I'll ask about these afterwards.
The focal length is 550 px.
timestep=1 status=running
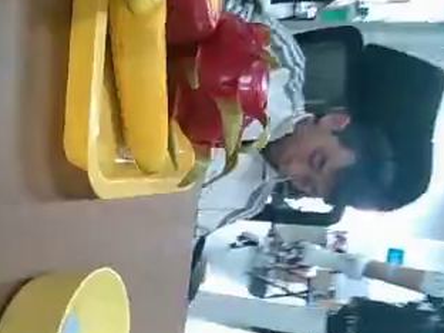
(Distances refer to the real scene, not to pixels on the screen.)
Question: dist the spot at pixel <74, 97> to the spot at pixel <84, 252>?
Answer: Around 12.3 cm.

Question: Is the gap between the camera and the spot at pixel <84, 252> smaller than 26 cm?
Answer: No.

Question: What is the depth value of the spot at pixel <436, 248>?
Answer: 618.1 cm, roughly.

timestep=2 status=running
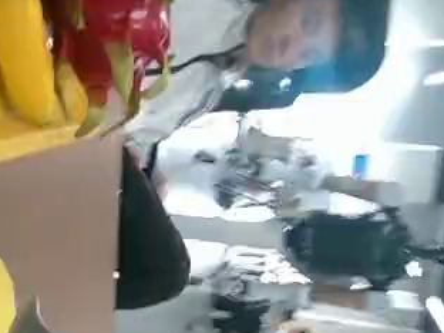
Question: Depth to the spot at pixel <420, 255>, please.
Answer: 216.0 cm.

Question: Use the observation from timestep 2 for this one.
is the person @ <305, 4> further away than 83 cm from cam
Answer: Yes.

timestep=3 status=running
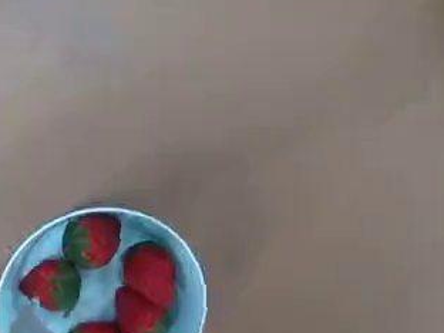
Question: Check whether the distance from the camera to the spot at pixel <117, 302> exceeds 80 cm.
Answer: No.

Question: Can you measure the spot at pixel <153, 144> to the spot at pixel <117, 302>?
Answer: It comes to 10.0 cm.

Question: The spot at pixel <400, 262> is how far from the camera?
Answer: About 40.8 cm.

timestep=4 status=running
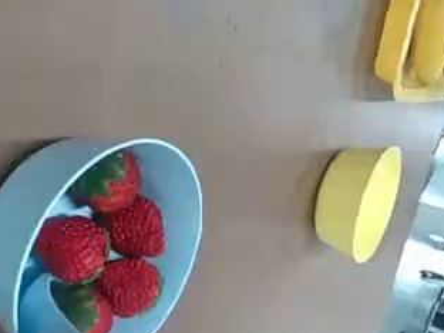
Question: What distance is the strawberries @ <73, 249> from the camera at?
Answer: That's 23.8 cm.

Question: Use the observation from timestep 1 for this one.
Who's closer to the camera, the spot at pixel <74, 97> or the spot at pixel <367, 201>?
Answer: The spot at pixel <74, 97> is nearer the lens.

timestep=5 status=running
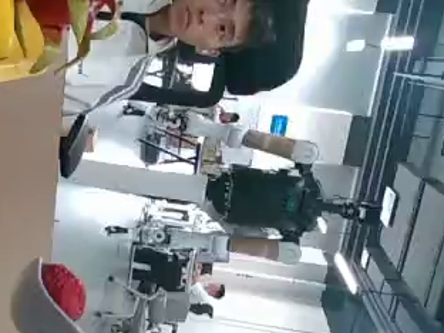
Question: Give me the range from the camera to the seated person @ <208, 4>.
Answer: 122.4 cm, roughly.

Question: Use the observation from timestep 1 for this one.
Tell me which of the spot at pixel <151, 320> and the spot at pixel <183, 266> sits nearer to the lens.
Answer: The spot at pixel <151, 320>, I think.

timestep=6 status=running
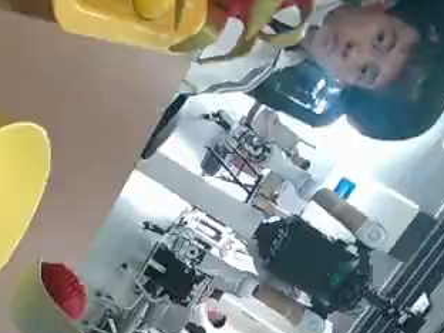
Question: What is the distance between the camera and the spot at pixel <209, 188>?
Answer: Approximately 231.3 cm.

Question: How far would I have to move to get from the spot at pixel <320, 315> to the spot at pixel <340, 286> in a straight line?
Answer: Best guess: 19.0 cm.

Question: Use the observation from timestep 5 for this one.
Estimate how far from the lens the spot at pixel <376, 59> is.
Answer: Somewhere near 646.0 cm.

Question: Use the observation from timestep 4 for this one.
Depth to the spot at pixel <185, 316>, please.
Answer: Roughly 40.0 cm from the viewpoint.

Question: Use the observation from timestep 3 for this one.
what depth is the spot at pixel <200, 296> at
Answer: 31.4 cm or so.

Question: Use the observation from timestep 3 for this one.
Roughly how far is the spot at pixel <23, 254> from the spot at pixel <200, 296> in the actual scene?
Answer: About 10.4 cm.

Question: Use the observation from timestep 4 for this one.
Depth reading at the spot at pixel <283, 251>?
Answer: 52.7 cm.

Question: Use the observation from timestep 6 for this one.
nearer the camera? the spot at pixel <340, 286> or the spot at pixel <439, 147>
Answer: The spot at pixel <340, 286>, it seems.

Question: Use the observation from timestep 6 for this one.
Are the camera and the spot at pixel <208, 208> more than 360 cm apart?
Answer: No.

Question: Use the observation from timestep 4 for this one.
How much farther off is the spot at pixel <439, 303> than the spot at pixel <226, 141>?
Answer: 513.7 cm, approximately.

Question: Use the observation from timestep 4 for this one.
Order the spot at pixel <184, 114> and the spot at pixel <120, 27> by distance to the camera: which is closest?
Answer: Should be the spot at pixel <120, 27>.

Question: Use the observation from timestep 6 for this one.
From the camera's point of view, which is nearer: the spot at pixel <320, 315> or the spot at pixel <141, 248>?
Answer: The spot at pixel <320, 315>.

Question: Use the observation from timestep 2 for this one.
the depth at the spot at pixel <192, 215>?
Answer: About 241.8 cm.

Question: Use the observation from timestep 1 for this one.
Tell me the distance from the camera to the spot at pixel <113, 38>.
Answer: Roughly 39.2 cm from the viewpoint.

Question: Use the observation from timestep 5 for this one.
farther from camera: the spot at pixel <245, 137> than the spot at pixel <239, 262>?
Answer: No.

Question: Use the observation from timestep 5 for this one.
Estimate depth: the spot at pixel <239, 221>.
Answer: It's roughly 230.0 cm from the lens.

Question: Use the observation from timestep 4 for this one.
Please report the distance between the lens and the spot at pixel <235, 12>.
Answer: Looks like 36.0 cm.

